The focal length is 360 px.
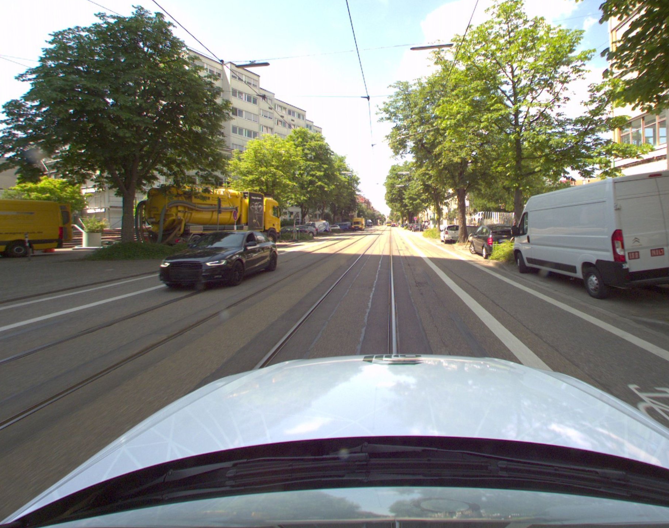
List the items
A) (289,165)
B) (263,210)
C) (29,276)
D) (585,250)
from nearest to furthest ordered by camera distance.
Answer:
(585,250)
(29,276)
(263,210)
(289,165)

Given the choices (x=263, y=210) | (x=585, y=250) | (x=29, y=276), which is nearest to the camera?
(x=585, y=250)

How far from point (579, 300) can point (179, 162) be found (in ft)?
68.9

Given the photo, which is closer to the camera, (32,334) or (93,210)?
(32,334)

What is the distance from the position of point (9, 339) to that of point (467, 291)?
25.9 ft

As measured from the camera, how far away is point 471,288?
8.40 meters

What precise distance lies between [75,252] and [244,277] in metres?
16.3

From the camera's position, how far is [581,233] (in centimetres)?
710

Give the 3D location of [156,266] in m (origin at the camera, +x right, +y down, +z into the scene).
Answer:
(-6.77, 0.01, 15.26)

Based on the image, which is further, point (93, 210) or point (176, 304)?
point (93, 210)

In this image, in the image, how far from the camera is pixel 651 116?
248 inches

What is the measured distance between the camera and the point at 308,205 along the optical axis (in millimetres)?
48337

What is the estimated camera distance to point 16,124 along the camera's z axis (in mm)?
15139

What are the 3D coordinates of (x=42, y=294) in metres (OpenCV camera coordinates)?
(-6.89, 0.63, 9.93)

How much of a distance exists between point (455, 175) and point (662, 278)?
60.7 ft

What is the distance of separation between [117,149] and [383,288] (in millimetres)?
13501

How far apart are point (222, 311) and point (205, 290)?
2.53 m

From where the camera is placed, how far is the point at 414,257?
640 inches

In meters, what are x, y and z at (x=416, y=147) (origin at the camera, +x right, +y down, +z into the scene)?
(5.97, -8.26, 24.40)

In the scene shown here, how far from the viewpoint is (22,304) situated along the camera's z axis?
28.4 ft

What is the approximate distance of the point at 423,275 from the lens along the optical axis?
10543 millimetres

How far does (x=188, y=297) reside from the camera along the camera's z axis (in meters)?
8.49
